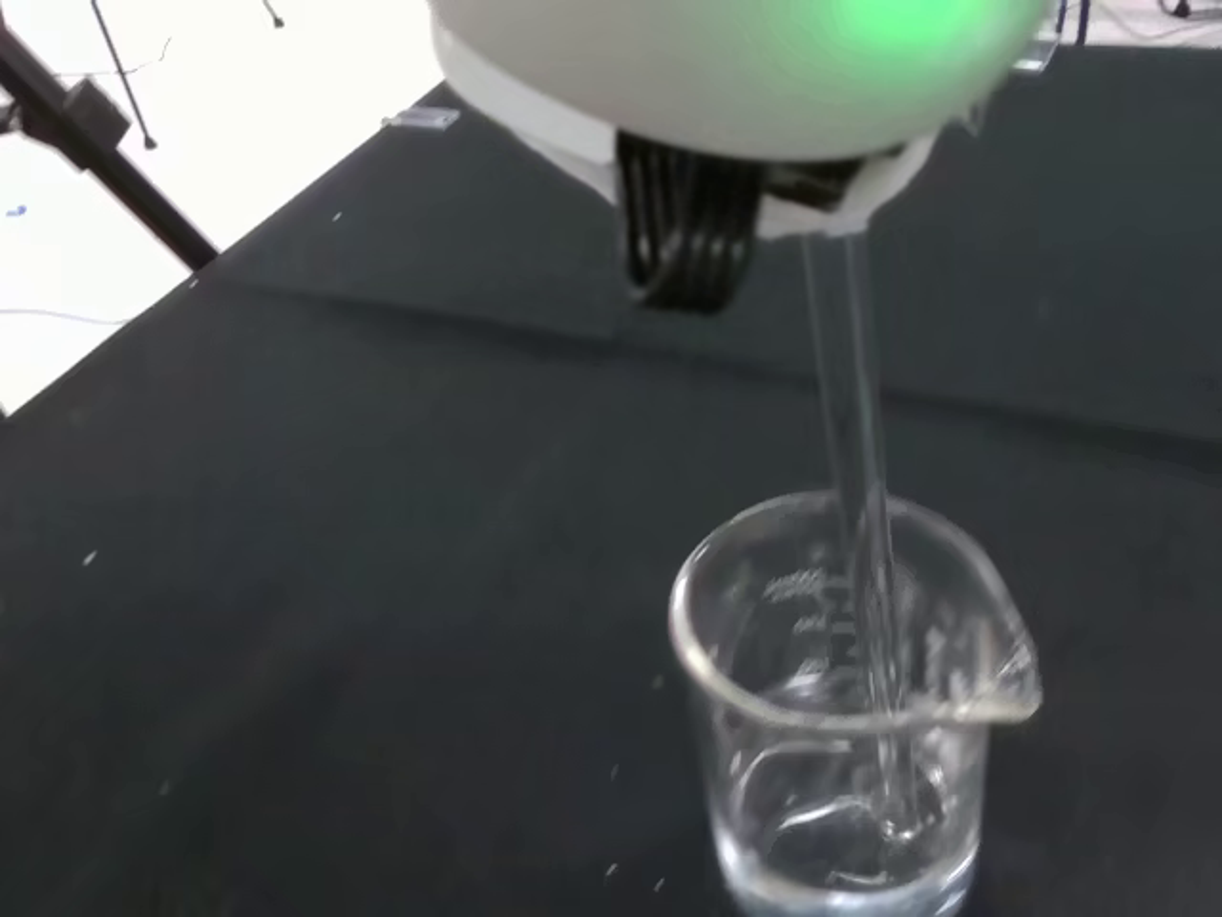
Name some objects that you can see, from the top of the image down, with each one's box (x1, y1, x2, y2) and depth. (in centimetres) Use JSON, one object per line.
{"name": "black tripod", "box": [0, 13, 218, 271], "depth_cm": 56.4}
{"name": "clear glass beaker", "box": [670, 493, 1041, 917], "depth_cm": 29.0}

